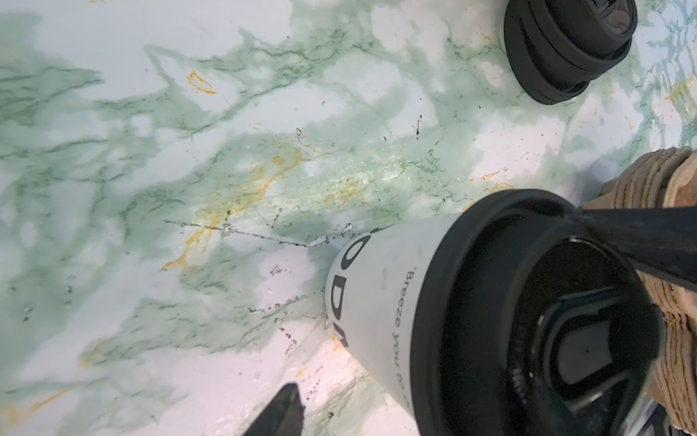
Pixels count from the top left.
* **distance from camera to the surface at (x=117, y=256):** 6.6 in
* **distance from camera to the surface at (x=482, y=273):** 3.8 in
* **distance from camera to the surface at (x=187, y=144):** 6.9 in
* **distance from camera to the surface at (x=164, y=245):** 6.8 in
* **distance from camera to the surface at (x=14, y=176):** 6.1 in
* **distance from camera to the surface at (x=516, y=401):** 3.5 in
